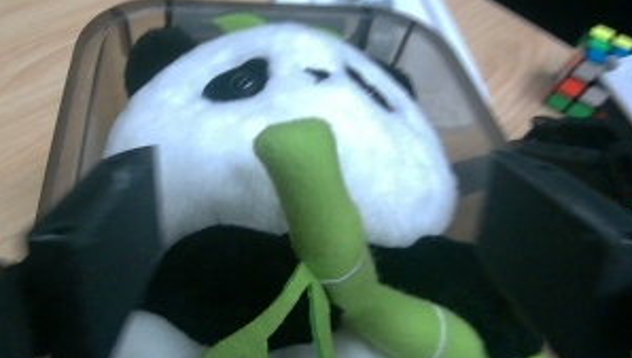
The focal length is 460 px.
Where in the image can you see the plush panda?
(285, 172)

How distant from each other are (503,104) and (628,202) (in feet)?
0.60

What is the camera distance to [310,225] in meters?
0.11

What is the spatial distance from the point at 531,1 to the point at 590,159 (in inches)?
23.50

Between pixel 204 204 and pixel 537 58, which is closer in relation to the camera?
pixel 204 204

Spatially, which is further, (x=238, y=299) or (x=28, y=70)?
(x=28, y=70)

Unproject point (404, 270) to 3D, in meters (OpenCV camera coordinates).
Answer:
(0.027, 0.028, 0.145)

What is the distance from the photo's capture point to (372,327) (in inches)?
4.80

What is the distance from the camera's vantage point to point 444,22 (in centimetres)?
44.3

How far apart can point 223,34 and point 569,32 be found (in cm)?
69.1

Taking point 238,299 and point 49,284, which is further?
point 238,299

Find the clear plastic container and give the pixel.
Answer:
[88, 68]

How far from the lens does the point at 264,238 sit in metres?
0.14

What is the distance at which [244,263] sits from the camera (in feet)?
0.44

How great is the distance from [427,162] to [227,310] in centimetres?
8.0

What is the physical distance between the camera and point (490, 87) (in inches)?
16.31

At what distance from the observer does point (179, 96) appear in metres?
0.16

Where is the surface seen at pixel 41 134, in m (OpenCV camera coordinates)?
(-0.182, -0.029, 0.288)

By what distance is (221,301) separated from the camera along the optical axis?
0.13 m

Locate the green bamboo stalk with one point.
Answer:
(359,267)
